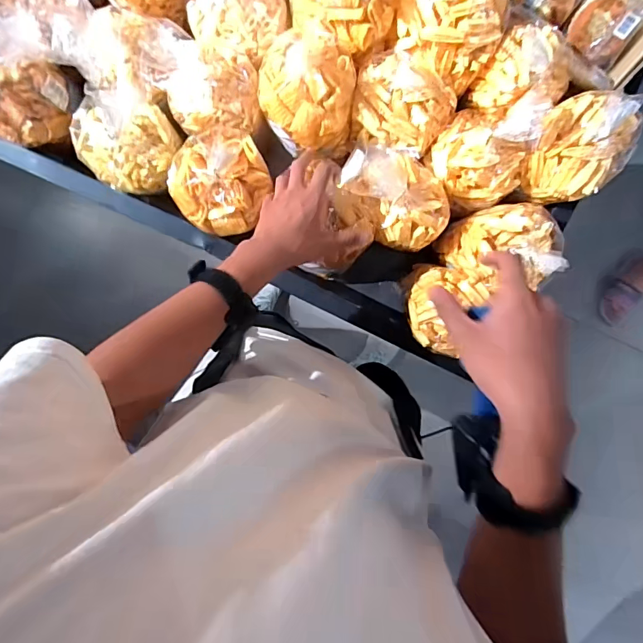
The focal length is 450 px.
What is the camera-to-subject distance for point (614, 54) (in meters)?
0.621

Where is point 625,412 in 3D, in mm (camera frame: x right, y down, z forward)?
(1150, 345, 1691)

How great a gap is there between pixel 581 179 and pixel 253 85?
0.442 meters

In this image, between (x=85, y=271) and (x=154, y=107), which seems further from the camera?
(x=85, y=271)

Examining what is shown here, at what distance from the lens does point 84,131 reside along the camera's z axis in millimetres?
583

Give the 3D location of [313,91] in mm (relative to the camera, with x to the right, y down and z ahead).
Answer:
(-10, -280, 543)

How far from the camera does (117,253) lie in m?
1.490

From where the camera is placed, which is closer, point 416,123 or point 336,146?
point 416,123

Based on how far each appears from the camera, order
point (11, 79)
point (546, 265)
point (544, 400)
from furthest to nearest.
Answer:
point (11, 79), point (546, 265), point (544, 400)

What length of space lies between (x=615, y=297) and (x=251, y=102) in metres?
1.375

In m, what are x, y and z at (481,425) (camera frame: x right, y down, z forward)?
(0.135, 0.089, 0.378)

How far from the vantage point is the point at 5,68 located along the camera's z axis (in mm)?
573

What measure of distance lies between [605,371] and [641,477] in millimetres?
449

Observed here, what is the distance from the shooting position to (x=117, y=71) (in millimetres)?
577

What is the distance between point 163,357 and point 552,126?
0.531 m

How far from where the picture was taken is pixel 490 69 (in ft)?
1.885

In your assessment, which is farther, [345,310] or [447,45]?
[345,310]

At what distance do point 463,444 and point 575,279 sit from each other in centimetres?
149.8

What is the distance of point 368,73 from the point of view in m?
0.567

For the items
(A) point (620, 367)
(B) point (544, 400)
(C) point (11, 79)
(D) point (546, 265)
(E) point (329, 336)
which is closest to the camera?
(B) point (544, 400)

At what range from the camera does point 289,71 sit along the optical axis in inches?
21.10

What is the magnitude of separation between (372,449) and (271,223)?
26.9cm

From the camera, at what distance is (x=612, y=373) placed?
1670 millimetres
